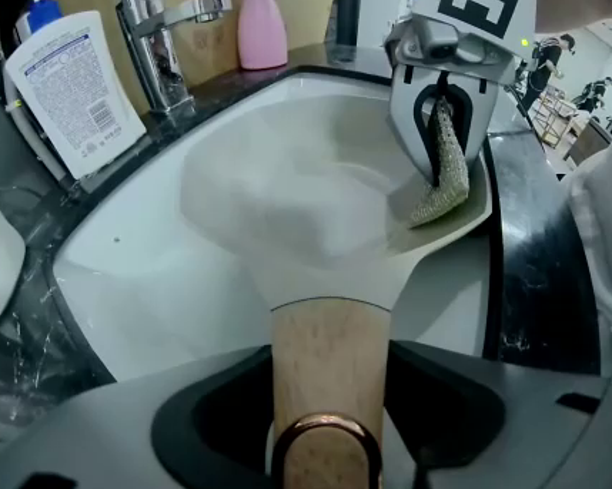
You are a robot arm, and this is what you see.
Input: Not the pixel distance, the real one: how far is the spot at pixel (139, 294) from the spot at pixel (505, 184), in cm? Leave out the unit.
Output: 34.7
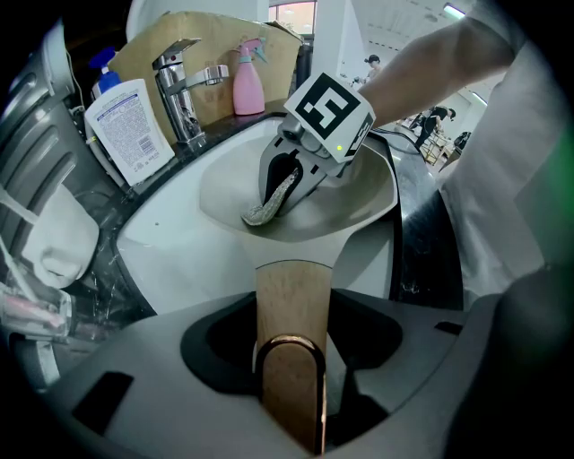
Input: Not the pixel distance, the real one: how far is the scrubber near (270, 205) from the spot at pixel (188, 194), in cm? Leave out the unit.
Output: 14.8
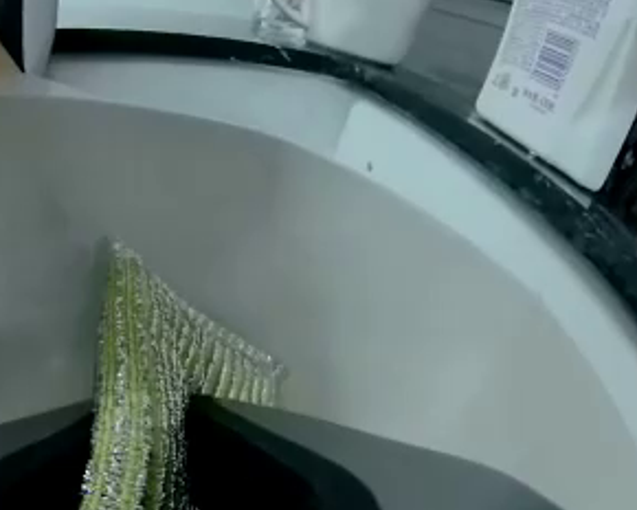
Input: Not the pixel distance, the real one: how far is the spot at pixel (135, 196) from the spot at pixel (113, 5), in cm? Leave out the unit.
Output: 41.3
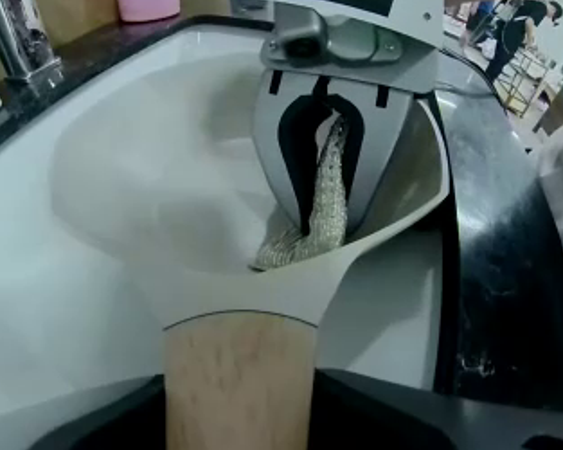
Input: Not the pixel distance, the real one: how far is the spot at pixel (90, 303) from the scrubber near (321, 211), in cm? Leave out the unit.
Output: 15.6
